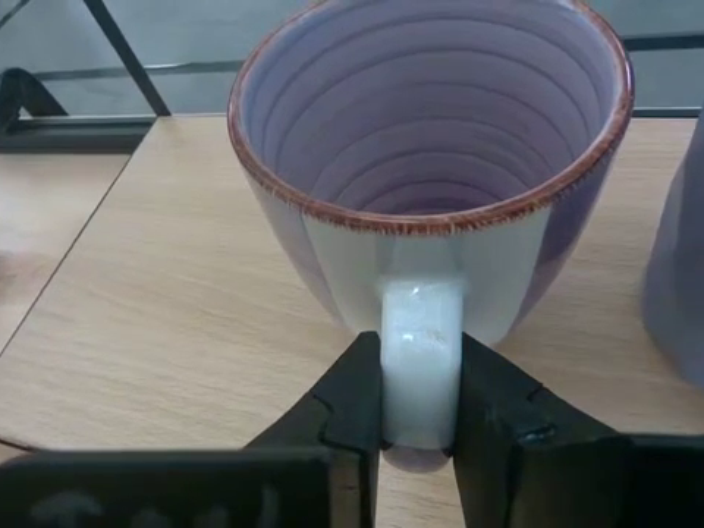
The z-distance from the camera to the spot at pixel 527,110 is 0.128 m.
In terms of distance to the camera, between the purple mug at pixel 431,175 and the spot at pixel 15,55 the larger belongs to the spot at pixel 15,55.
Weighing the spot at pixel 603,277 against the spot at pixel 6,387 for camera distance, the nearer is the spot at pixel 603,277.
As far as I can tell, the spot at pixel 615,74 is 0.097 m from the camera.
From the lens, the spot at pixel 40,401 is about 0.200 m away.
